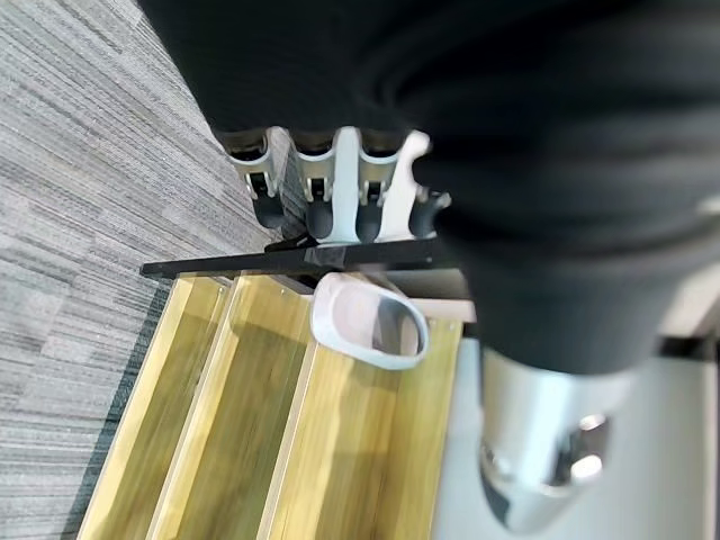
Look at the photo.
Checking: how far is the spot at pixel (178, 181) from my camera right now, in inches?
Maybe 26.2 in.
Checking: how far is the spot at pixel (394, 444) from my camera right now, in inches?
Maybe 18.5 in.
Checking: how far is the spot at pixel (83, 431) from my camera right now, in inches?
Maybe 21.9 in.
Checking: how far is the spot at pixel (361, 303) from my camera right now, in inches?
Maybe 14.4 in.
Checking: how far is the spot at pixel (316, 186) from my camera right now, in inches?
Maybe 6.2 in.
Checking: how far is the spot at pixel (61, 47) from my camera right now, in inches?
Maybe 20.7 in.
